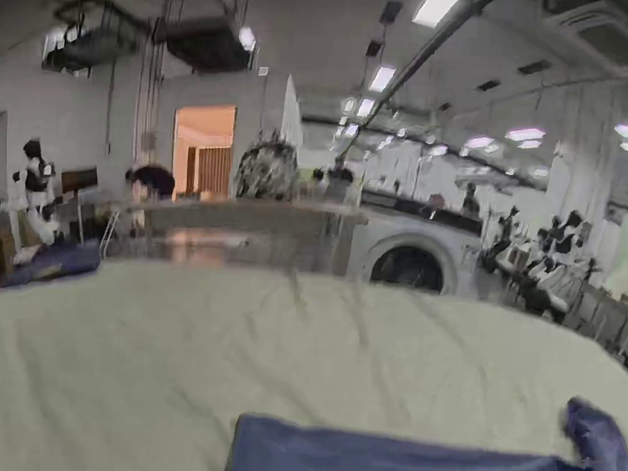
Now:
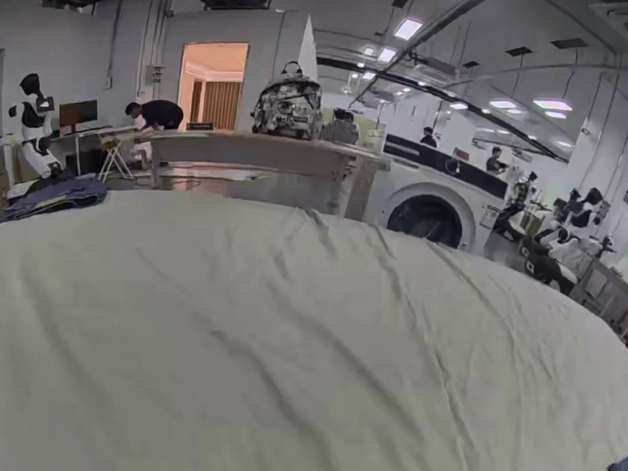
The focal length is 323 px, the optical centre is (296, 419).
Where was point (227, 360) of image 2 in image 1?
[191, 418]
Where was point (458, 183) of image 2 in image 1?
[435, 228]
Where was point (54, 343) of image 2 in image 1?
[42, 403]
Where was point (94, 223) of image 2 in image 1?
[85, 293]
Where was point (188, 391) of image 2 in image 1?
[153, 447]
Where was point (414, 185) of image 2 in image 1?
[393, 236]
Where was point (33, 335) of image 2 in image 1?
[25, 396]
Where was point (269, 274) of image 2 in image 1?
[239, 337]
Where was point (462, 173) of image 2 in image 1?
[438, 218]
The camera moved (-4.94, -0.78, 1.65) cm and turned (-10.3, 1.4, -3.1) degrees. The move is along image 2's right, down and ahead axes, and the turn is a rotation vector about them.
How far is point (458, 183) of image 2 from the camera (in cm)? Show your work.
In image 1: (435, 228)
Lens distortion: too large to triangulate
Estimated depth ≈ 97.6 cm
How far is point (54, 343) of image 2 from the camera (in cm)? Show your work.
In image 1: (42, 403)
Lens distortion: too large to triangulate
Estimated depth ≈ 26.4 cm
